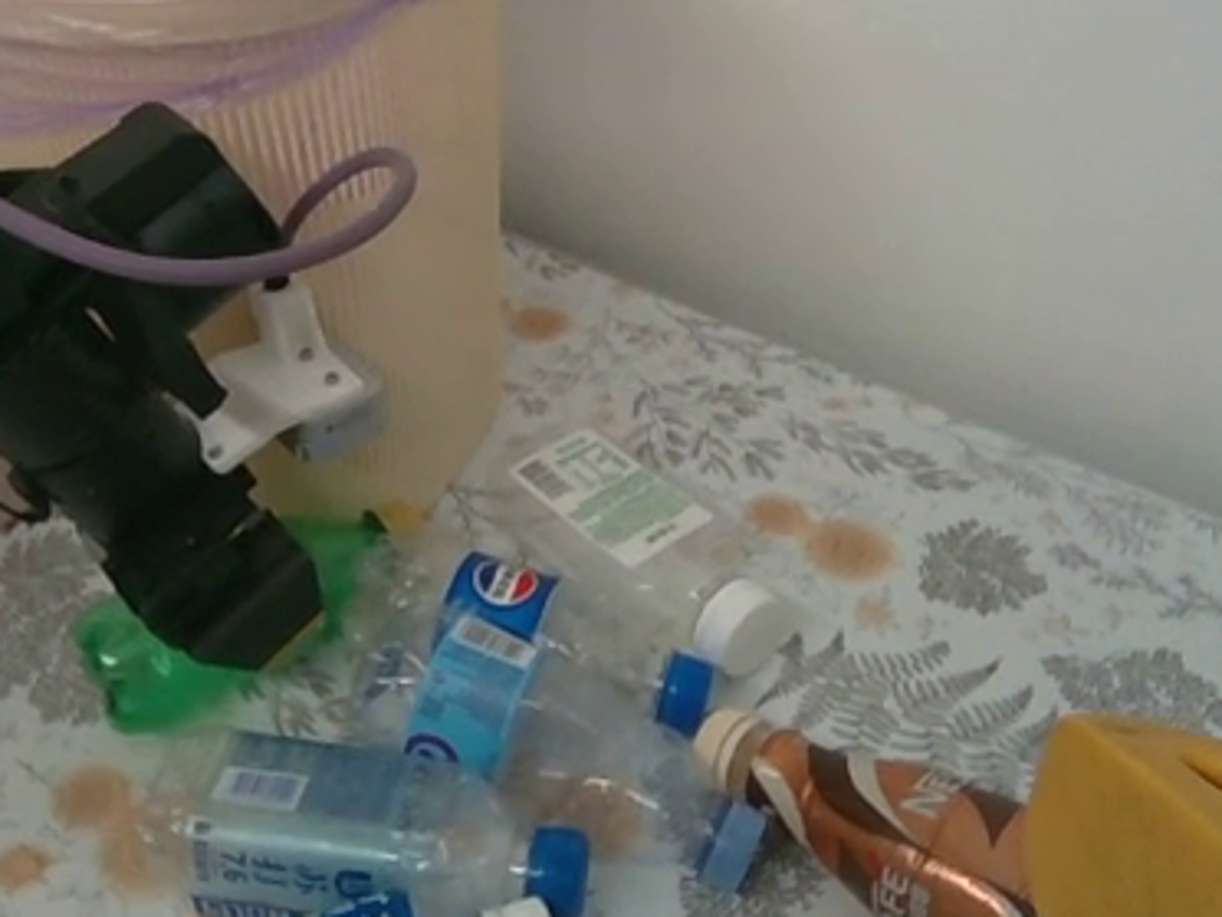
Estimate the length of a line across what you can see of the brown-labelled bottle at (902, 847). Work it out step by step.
Physical size: about 5.2 cm
Endpoints: (867, 902), (948, 775)
Size in pixels = sqrt((948 - 867)^2 + (902 - 775)^2) = 151 px
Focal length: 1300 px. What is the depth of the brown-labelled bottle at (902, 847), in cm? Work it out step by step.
Distance from the camera = focal length * physical size / size in pixels = 1300 * 5.2 / 151 = 44.8 cm
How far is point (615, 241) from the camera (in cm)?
92.2
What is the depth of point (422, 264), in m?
0.61
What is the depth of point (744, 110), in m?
0.79
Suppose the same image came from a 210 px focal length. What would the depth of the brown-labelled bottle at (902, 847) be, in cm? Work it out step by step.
Distance from the camera = focal length * physical size / size in pixels = 210 * 5.2 / 151 = 7.2 cm
